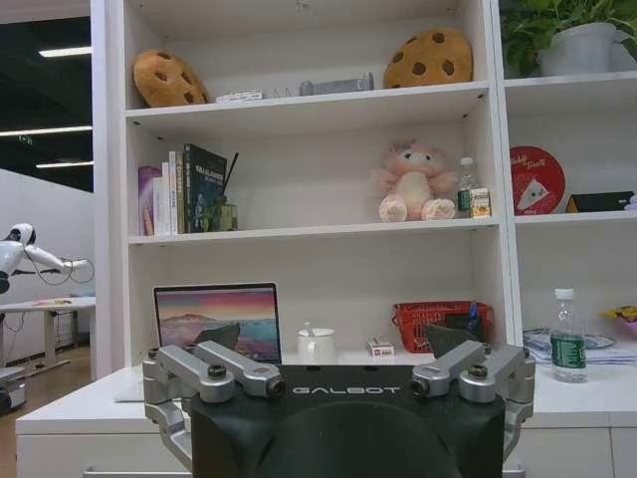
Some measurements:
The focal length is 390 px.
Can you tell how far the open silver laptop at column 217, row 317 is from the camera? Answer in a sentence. The open silver laptop at column 217, row 317 is at a depth of 92.9 cm.
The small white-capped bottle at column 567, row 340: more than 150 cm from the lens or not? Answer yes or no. No
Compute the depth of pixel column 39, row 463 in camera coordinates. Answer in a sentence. Relative to the camera, pixel column 39, row 463 sits at a depth of 69.2 cm.
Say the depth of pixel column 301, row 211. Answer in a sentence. From where the picture was taken, pixel column 301, row 211 is about 124.3 cm away.
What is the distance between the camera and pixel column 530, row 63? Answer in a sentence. The camera sees pixel column 530, row 63 at a depth of 110.0 cm.
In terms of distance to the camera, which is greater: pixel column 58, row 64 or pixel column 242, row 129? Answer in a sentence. Measured from the camera, the farther of pixel column 58, row 64 and pixel column 242, row 129 is pixel column 58, row 64.
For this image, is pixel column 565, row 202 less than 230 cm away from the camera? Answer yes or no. Yes
